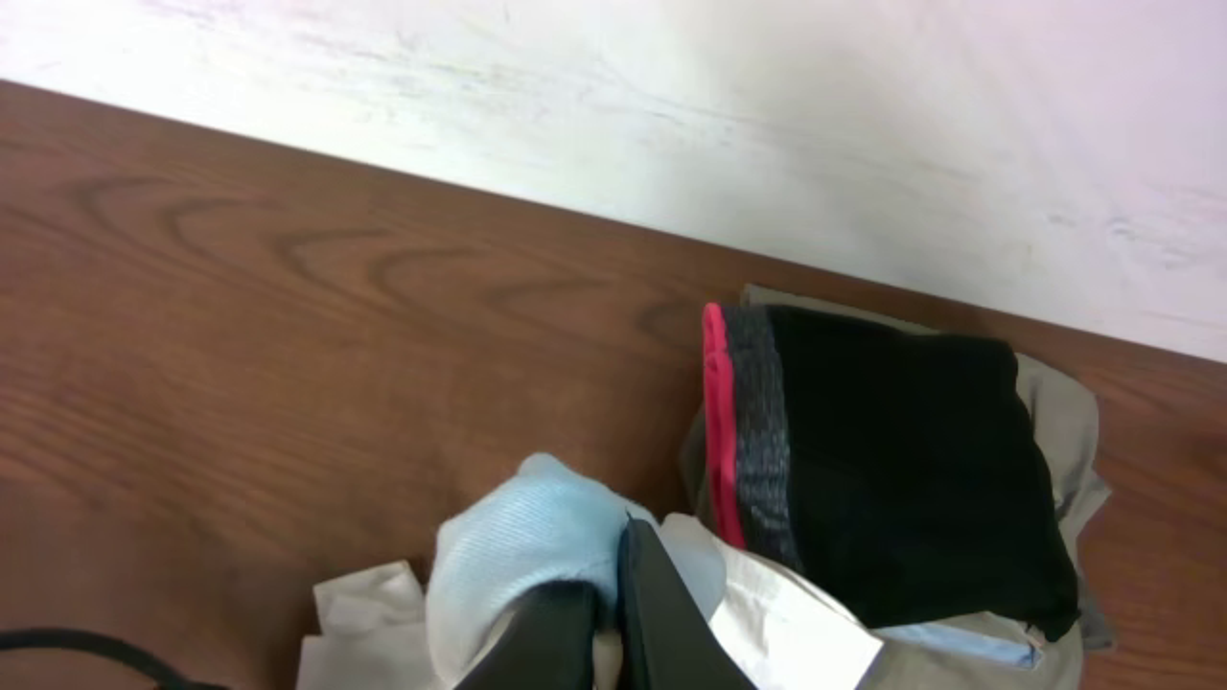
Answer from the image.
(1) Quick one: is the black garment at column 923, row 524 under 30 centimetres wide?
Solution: Yes
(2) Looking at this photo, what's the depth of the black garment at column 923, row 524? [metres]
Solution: 0.414 metres from the camera.
